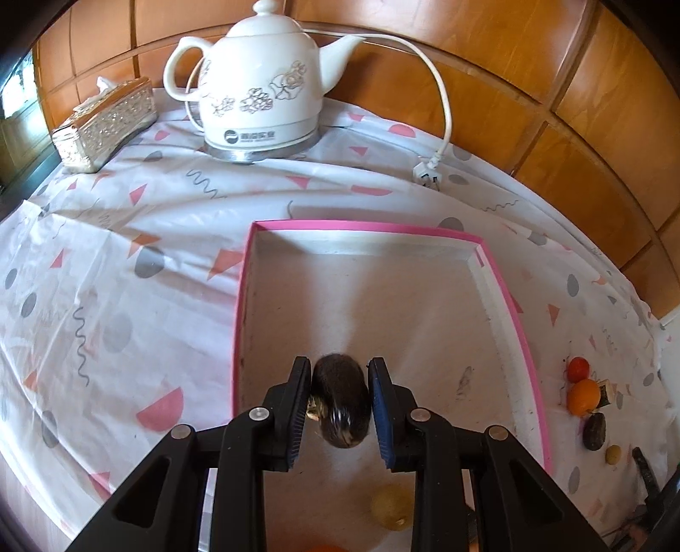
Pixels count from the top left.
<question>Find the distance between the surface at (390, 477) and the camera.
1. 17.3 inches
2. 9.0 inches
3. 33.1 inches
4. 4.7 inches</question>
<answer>4</answer>
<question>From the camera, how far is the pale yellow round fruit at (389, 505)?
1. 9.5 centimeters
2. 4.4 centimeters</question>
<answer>1</answer>
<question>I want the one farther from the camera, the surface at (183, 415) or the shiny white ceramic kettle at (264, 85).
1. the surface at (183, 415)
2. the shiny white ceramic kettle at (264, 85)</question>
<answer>2</answer>
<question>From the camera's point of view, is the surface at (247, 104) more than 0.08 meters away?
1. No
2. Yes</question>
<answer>2</answer>
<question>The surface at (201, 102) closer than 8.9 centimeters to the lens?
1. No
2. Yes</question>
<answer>1</answer>
